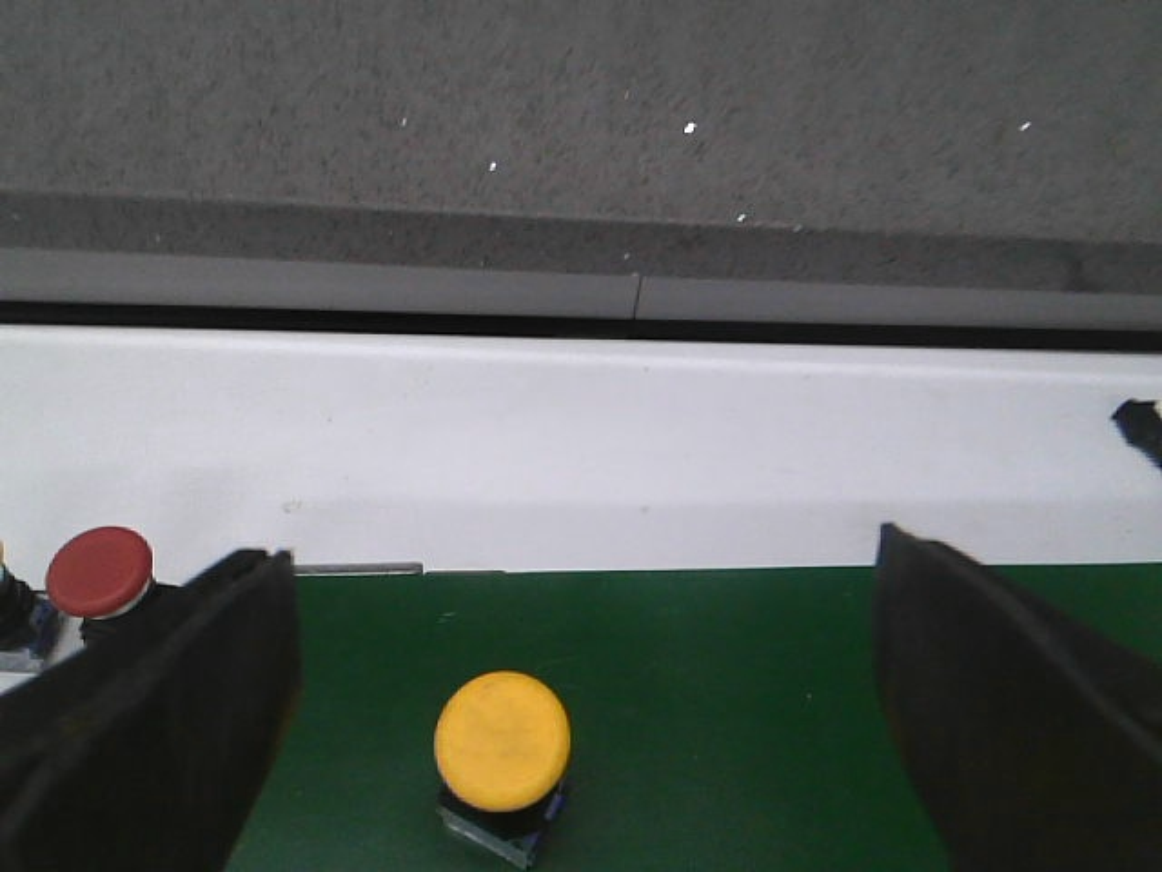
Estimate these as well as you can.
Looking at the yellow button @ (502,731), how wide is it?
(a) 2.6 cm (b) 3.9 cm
b

